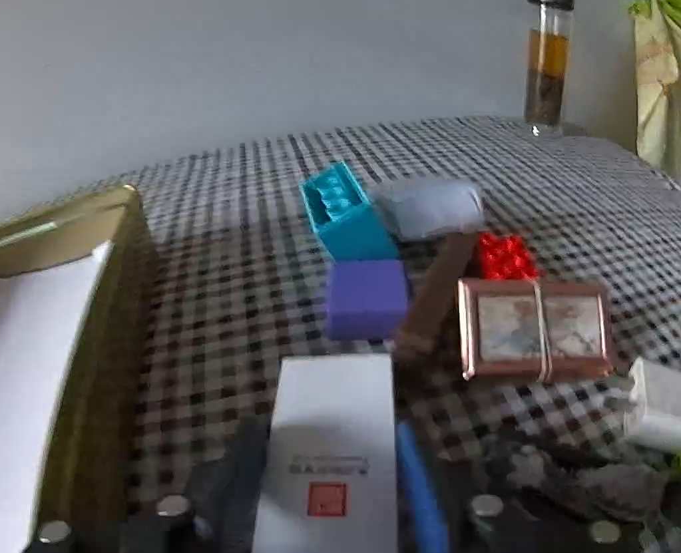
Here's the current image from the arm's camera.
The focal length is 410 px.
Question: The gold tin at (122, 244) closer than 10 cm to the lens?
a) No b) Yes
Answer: a) No

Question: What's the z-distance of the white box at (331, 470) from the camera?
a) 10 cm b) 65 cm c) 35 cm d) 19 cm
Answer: a) 10 cm

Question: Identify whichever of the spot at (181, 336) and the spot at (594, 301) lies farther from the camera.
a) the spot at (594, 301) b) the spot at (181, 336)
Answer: b) the spot at (181, 336)

